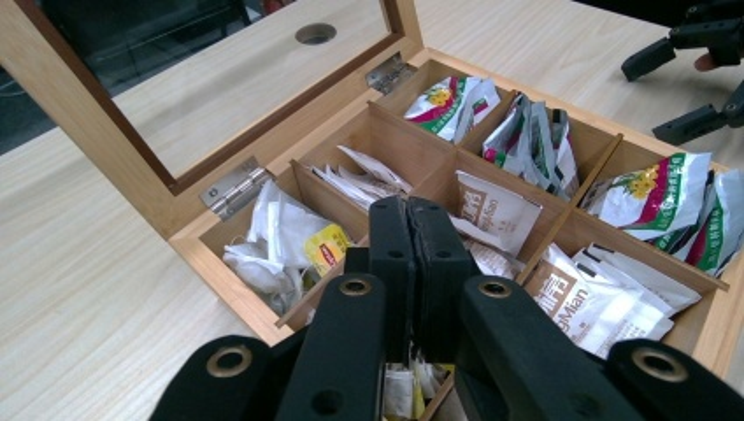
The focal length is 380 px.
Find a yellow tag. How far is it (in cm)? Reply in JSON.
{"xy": [327, 246], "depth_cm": 20.8}
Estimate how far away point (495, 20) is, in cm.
45.0
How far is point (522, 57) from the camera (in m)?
0.41
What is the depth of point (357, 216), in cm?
21.1
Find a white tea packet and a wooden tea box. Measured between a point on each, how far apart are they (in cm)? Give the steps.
White tea packet: at (492, 207), depth ~ 22.2 cm
Wooden tea box: at (283, 100), depth ~ 23.2 cm
Gap in the image plane ~ 14.0 cm
Depth gap = 23.2 - 22.2 = 1.0 cm
Straight-line distance = sqrt(gap in the image plane**2 + depth gap**2) = sqrt(14.0**2 + 1.0**2) = 14.0 cm
